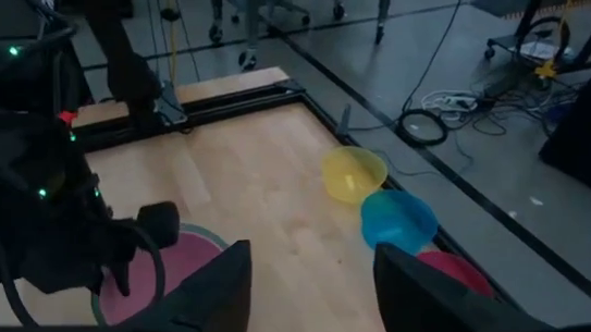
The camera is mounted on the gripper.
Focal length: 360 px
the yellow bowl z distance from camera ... 68.3 centimeters
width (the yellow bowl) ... 11.7 centimeters
